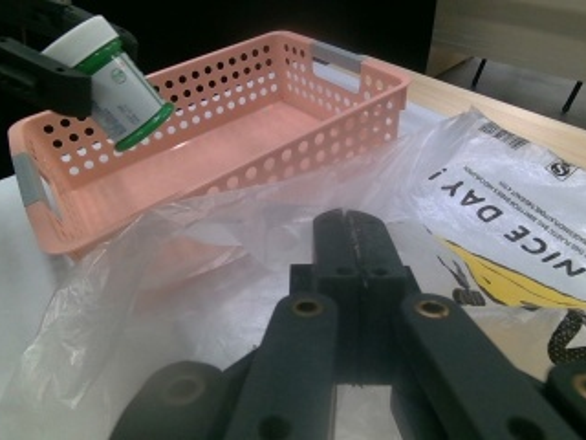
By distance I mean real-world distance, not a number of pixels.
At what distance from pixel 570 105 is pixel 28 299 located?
195.3 cm

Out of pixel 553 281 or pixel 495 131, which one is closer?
pixel 553 281

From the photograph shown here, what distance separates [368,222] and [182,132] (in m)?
0.391

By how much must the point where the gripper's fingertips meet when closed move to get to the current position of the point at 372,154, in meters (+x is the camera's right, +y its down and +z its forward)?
(0.055, -0.062, 0.228)

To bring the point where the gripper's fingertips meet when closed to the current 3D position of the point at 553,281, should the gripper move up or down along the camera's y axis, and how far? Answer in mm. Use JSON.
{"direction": "down", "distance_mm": 34}

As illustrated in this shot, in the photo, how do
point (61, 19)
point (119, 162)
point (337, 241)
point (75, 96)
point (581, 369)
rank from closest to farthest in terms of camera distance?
1. point (581, 369)
2. point (337, 241)
3. point (75, 96)
4. point (61, 19)
5. point (119, 162)

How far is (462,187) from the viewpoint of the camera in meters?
0.301

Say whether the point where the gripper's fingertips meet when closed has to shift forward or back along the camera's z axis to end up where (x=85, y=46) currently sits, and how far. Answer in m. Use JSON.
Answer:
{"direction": "forward", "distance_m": 0.074}

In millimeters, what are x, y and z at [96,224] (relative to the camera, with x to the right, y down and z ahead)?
(-180, 4, 371)

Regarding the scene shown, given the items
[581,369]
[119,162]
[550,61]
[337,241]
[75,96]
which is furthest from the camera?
[550,61]

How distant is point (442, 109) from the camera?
47.1 centimetres

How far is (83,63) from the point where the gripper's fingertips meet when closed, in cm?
15.6

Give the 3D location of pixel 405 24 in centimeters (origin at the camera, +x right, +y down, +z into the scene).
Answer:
(35.8, -61.9, 124.3)

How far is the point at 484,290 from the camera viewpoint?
0.846ft

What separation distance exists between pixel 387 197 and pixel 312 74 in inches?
7.41

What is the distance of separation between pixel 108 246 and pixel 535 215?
28.3 cm

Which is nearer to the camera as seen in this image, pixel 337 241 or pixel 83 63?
pixel 337 241

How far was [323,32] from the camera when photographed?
110.5 centimetres

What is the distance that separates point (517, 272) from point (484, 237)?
0.034m

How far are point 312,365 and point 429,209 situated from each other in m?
0.278

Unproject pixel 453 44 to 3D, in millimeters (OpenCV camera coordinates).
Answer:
(652, -711, 1583)

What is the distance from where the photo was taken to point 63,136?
0.378 metres

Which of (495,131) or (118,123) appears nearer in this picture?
(118,123)

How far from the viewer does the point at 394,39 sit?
125.7 centimetres

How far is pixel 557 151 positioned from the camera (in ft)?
1.269

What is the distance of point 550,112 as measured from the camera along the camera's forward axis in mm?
1603

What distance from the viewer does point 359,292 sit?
0.259 feet
